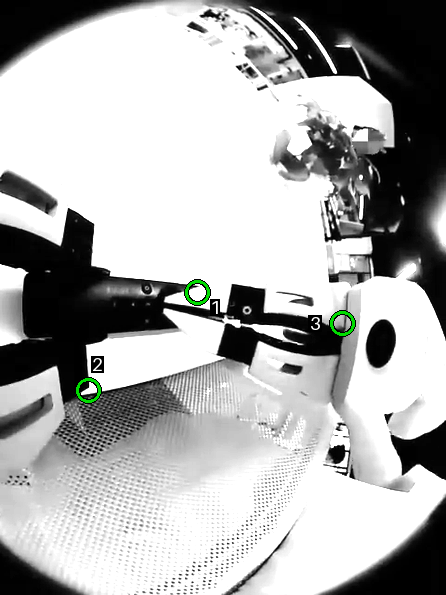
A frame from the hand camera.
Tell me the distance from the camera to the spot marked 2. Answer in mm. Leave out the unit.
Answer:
114
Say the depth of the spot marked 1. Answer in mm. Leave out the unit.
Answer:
131
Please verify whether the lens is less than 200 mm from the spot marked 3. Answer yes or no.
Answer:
Yes.
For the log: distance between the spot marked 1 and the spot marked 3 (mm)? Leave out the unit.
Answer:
101
